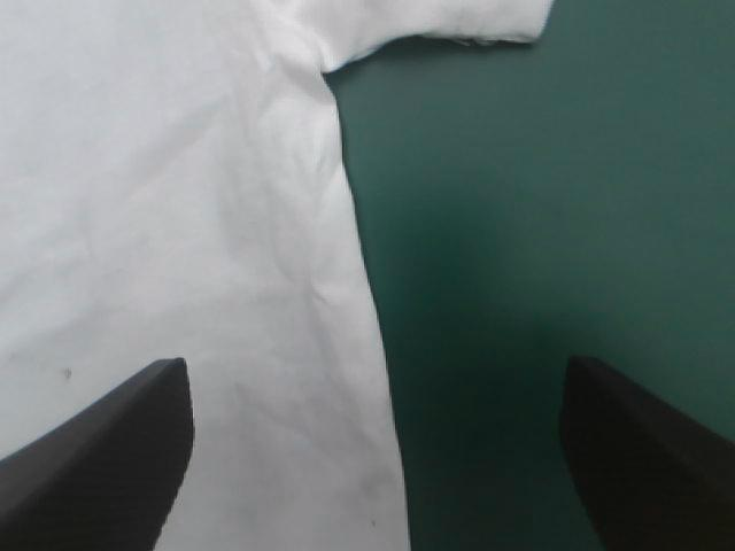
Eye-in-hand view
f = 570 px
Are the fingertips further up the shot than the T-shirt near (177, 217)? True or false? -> False
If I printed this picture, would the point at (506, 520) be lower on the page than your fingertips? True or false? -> True
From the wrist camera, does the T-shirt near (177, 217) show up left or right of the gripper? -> Left
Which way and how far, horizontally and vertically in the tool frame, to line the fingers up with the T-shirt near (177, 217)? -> 0.053 meters left, 0.026 meters up
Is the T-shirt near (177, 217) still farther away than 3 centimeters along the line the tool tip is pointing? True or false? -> True
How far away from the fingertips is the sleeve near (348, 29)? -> 0.095 meters
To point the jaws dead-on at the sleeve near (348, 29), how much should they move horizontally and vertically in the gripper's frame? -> 0.006 meters left, 0.074 meters up
